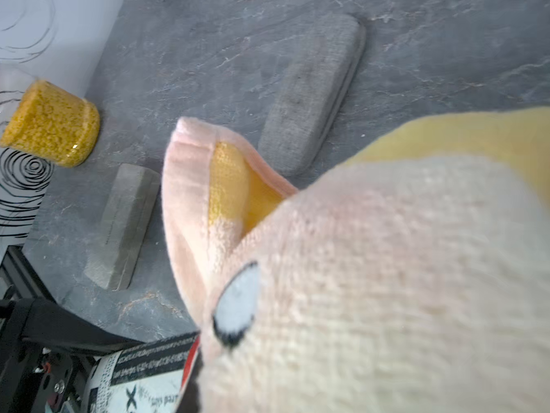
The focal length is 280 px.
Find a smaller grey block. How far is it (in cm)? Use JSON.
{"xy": [124, 226], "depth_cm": 37.4}
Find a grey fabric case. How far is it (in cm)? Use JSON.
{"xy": [314, 95], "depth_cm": 26.4}
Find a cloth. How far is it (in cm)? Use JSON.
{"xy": [409, 294], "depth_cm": 4.8}
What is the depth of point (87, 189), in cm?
52.4
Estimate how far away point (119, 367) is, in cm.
15.1
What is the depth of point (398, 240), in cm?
5.2
